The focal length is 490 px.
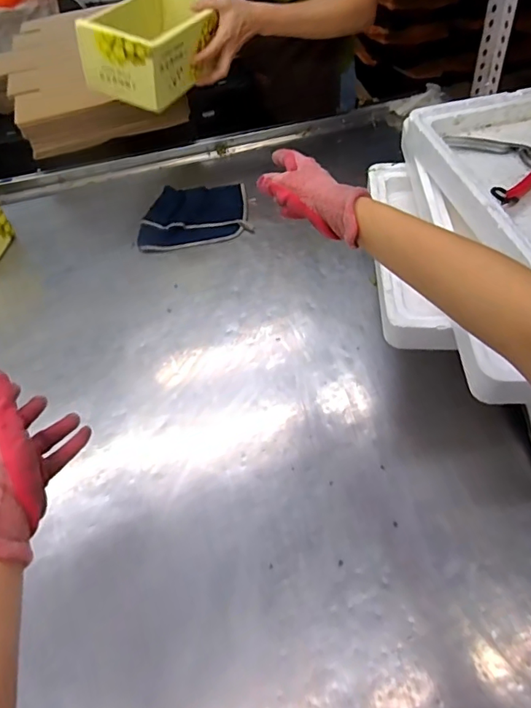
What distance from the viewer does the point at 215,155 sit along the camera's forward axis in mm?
966

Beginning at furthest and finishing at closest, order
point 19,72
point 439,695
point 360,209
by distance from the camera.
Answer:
point 19,72
point 439,695
point 360,209

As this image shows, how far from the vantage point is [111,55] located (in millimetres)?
676

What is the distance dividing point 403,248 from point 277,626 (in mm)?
381

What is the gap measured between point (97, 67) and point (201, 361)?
1.610 ft

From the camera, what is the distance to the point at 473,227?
515 mm

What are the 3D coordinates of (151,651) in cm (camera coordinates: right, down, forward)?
(-10.6, 27.0, 54.0)

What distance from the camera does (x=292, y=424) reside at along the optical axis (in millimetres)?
635

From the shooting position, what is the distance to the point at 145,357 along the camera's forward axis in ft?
2.325

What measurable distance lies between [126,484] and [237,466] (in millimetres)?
130

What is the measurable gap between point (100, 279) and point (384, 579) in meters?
0.572

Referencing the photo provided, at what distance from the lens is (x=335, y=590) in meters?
0.544

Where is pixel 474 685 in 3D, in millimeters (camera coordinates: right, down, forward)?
(184, 279, 497)

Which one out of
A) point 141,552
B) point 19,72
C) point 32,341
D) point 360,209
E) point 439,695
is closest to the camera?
point 360,209

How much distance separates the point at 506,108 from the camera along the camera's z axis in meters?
0.605

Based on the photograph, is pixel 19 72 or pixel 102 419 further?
pixel 19 72

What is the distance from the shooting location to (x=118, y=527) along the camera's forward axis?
0.599m

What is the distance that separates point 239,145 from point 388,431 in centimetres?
66.8

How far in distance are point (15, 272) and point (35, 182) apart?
0.253 metres

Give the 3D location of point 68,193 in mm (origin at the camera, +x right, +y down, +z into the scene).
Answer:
(-393, -323, 942)

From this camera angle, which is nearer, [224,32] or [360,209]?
[360,209]

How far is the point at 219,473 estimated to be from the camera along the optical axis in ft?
2.015

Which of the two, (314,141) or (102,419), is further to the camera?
(314,141)
